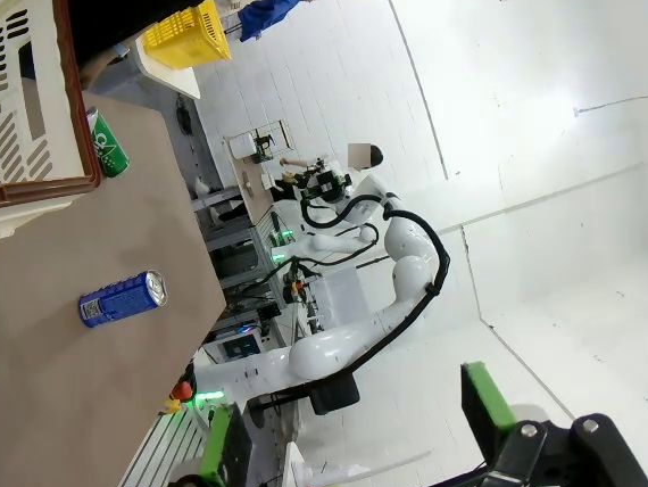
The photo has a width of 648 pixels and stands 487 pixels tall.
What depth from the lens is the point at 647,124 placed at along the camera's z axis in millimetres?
3244

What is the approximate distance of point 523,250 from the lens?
3.902 meters

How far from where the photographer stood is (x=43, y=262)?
0.478m

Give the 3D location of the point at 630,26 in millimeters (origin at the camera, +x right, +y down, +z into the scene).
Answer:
(3048, -2196, 2880)

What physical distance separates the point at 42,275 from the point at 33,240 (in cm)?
5.0

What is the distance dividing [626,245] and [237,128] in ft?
14.433

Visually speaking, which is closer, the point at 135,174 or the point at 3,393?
the point at 3,393

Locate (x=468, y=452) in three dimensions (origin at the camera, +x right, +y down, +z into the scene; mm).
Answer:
(1042, 1493, 2573)

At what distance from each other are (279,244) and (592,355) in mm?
2729

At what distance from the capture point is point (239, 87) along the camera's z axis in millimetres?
3587

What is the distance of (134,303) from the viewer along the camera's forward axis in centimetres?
51.6

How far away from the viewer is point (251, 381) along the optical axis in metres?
0.990

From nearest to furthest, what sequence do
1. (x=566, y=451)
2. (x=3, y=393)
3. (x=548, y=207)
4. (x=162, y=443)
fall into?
(x=566, y=451)
(x=3, y=393)
(x=162, y=443)
(x=548, y=207)

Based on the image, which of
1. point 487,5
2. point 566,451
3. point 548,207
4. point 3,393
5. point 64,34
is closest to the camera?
point 566,451

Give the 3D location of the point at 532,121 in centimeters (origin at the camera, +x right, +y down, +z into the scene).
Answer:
(202.7, -120.3, 355.2)

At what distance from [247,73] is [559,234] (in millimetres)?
3513

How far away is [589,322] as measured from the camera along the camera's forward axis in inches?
128.03

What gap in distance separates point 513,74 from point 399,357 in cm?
304.1

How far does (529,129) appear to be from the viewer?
11.732 ft

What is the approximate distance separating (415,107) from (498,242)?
156.9 centimetres

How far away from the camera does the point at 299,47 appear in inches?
136.96

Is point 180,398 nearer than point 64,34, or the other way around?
point 64,34

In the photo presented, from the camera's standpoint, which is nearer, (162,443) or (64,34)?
(64,34)
